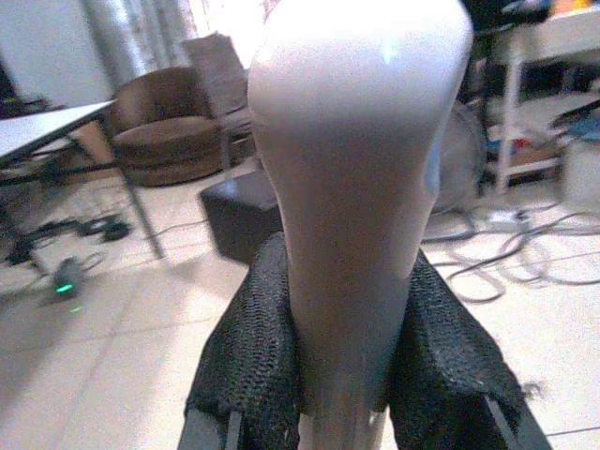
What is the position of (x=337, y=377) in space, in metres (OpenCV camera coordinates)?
(0.006, 0.025, 0.064)

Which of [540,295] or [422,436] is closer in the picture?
[422,436]

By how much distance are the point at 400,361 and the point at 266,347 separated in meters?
0.023

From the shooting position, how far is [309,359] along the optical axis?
0.064 meters

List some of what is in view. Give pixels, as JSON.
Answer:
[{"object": "broom handle", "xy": [361, 187]}]

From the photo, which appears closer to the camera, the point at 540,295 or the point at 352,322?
the point at 352,322

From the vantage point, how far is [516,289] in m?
1.066

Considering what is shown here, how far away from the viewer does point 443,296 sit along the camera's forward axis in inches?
2.67

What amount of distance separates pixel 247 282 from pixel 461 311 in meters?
0.043

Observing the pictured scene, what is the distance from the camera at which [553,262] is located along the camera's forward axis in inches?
44.48

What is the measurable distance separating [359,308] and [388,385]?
0.021 m

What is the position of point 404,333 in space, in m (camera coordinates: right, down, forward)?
(0.017, 0.018, 0.064)

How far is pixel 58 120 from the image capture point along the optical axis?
3.654 feet

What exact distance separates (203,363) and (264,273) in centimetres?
2.1

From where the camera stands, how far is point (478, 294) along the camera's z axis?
107.3 centimetres

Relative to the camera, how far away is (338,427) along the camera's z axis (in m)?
0.073

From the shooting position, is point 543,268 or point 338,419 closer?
point 338,419

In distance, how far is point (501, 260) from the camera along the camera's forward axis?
1.175 meters
